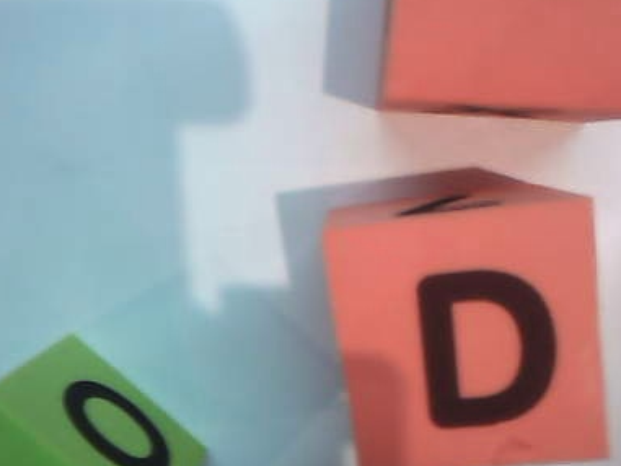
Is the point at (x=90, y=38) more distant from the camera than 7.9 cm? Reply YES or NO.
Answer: YES
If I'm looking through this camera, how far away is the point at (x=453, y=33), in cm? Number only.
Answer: 13.6
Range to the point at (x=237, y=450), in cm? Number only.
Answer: 20.2
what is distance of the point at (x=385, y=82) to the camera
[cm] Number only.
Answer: 14.2
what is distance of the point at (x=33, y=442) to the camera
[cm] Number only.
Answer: 15.1
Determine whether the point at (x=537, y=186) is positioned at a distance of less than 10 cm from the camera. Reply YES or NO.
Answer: NO
